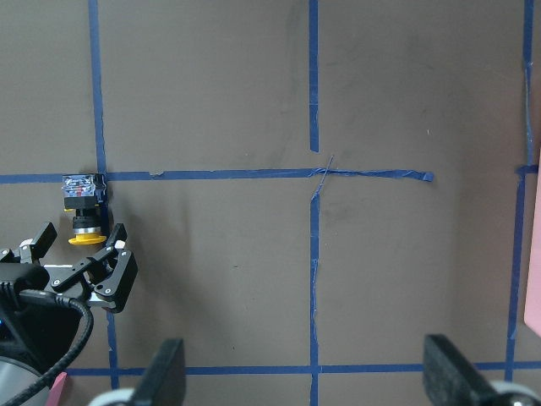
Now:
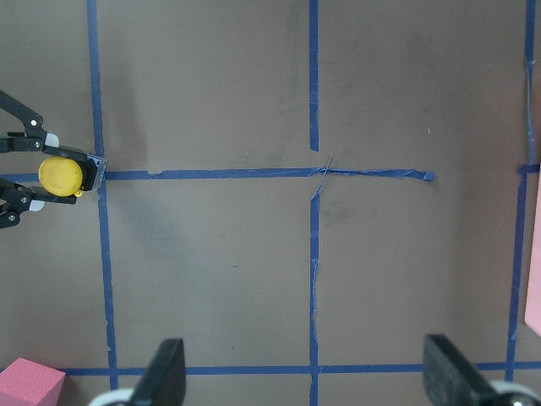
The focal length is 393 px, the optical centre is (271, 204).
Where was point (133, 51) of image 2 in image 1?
[135, 52]
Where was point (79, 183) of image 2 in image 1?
moved
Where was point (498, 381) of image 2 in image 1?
[497, 380]
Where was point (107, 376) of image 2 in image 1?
[108, 376]
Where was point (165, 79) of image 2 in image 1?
[166, 80]
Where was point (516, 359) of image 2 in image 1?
[515, 359]
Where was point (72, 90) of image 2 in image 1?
[73, 92]
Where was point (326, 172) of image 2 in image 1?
[326, 173]
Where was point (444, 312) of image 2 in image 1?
[443, 312]
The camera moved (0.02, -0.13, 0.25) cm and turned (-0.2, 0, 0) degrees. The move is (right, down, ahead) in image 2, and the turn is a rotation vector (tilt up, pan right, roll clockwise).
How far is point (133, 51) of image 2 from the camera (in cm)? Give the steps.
Same point in image 1: (135, 52)
Lens distortion: small
Corrected for the turn = (135, 52) rotated by (0.2, 0, 0) degrees = (135, 50)
Parallax in x = 135 - 133 = 2 px, too small to triangulate
Depth ≈ 42.7 cm
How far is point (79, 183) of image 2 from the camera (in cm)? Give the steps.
Same point in image 1: it moved, so can't triangulate
Depth ≈ 37.4 cm
